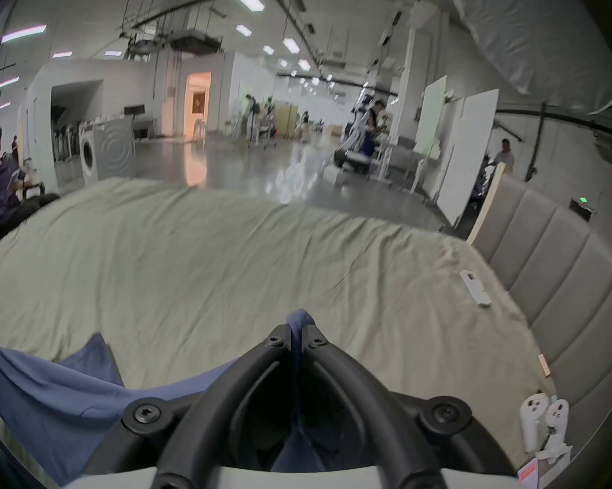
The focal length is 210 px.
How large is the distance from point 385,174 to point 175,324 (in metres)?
4.200

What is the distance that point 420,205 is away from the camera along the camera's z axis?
2.866 metres

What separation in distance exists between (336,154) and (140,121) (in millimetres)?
6462

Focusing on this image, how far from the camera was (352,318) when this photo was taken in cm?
38.6

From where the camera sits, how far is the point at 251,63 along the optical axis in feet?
17.694

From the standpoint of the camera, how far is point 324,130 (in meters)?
6.437

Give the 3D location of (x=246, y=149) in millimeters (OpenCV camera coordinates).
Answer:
(-1359, -2191, 4422)

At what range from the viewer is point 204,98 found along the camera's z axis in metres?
5.385

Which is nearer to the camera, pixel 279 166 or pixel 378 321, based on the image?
pixel 378 321

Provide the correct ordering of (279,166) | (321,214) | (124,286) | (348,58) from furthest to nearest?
(348,58)
(279,166)
(321,214)
(124,286)

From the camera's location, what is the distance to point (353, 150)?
3.729m

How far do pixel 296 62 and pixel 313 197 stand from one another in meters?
6.585

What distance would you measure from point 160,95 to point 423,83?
7.828 meters

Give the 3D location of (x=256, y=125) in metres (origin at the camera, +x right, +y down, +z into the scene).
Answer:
(-1.372, -3.328, 5.199)

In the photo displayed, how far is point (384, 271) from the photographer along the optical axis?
52.4 centimetres

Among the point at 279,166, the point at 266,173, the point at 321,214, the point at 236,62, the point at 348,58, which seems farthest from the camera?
the point at 348,58

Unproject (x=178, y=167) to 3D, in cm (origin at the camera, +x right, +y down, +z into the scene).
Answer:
(-208.5, -126.0, 289.9)

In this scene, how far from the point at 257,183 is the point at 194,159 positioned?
74.51 inches

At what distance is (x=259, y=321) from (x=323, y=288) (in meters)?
0.158

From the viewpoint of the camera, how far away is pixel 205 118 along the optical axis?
5663mm

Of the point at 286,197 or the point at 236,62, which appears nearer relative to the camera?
the point at 286,197

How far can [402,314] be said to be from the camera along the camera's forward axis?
0.406 metres

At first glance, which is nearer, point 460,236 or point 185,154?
point 460,236
